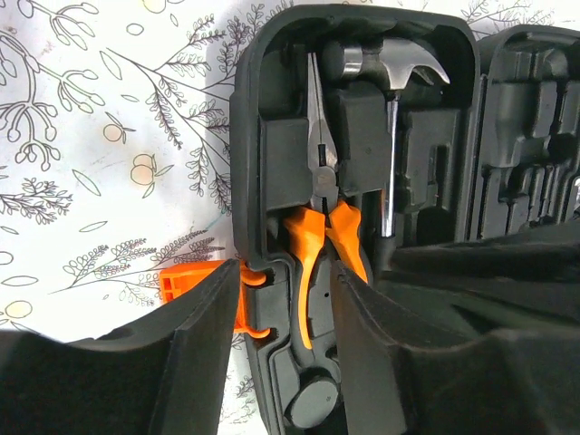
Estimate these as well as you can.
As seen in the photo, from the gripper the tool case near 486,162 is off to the right.
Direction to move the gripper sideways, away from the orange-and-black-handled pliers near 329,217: left.
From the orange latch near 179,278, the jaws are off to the right as seen in the photo.
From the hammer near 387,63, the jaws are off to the left as seen in the photo.
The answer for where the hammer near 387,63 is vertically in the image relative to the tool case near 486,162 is up.
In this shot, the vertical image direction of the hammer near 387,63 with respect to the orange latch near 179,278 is up.
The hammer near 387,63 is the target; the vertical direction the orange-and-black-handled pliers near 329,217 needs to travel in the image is up.
